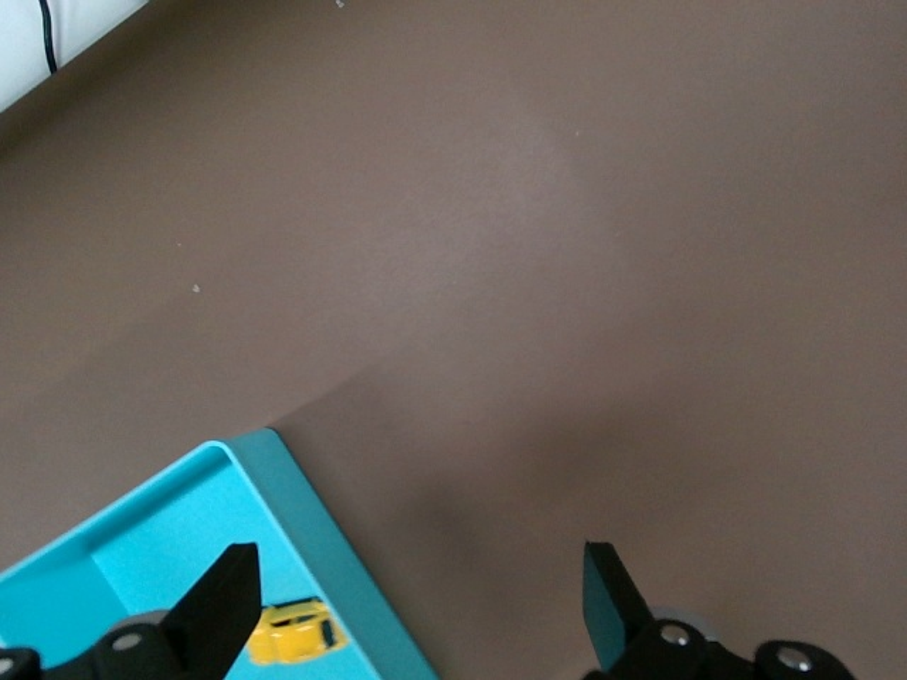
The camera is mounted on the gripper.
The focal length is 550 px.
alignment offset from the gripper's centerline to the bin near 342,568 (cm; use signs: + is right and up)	[-8.8, -15.3]
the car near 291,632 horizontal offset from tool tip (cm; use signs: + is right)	-13.9
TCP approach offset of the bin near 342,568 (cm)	28.8
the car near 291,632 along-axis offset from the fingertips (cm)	30.3
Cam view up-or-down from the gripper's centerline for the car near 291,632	down
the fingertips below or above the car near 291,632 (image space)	above
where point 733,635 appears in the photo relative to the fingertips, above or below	below
